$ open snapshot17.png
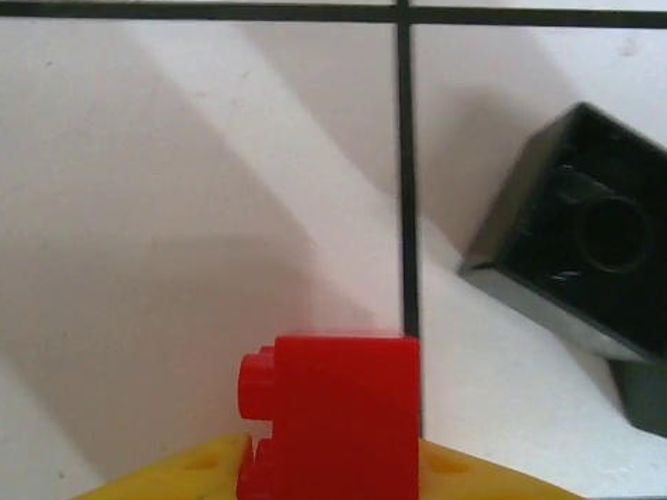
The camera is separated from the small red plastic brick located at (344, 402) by 2.9 inches.
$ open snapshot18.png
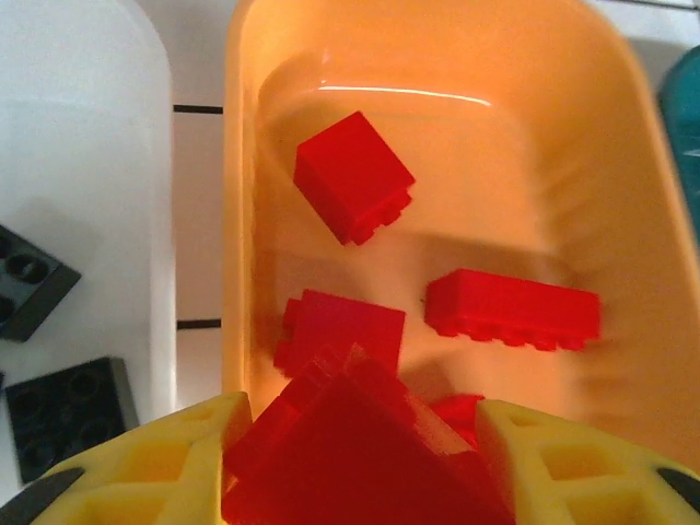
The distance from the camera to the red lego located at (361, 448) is 2.6 inches.
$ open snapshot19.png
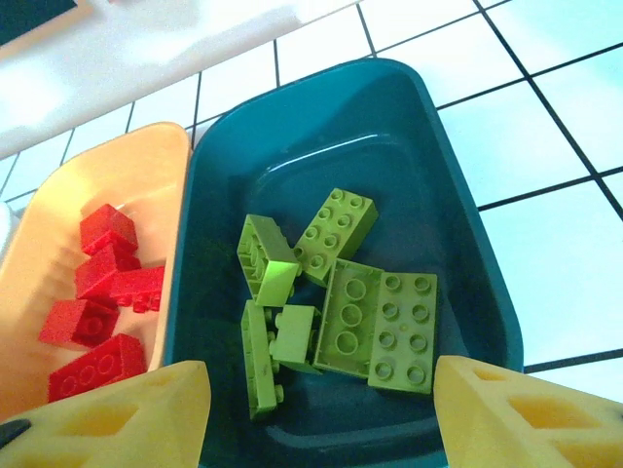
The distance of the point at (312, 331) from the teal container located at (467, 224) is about 3.9 inches.
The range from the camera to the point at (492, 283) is 6.1 inches.
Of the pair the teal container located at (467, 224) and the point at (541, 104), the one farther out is the point at (541, 104).
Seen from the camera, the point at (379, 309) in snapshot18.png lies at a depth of 6.2 inches.
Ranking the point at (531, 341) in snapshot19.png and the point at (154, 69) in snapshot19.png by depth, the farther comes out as the point at (154, 69) in snapshot19.png.
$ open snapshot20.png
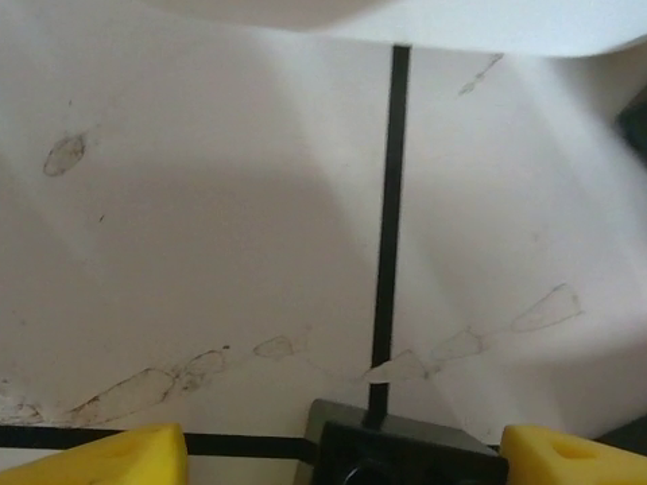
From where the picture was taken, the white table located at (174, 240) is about 4.0 inches away.
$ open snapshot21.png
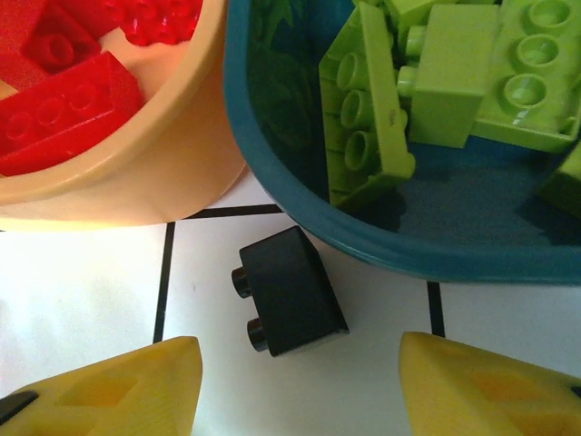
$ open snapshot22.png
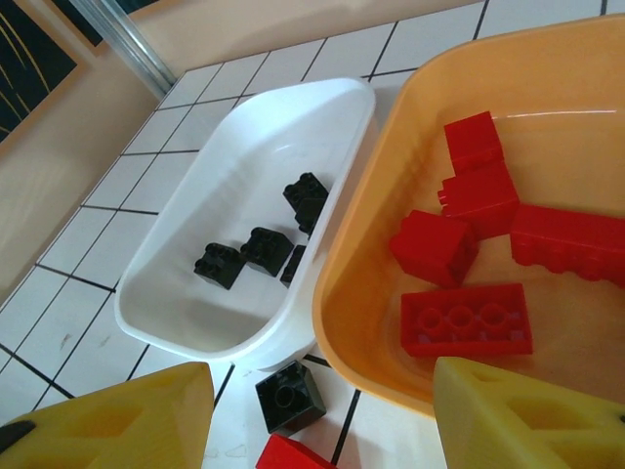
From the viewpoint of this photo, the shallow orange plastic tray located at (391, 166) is 10.1 inches away.
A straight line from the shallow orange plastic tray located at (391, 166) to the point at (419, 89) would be 2.7 inches long.
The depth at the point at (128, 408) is 2.8 inches.
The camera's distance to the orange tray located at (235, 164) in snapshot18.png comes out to 5.0 inches.
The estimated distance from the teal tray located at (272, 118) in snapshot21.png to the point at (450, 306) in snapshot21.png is 3.2 inches.
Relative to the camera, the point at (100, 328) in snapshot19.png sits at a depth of 11.5 inches.
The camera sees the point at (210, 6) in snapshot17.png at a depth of 4.4 inches.
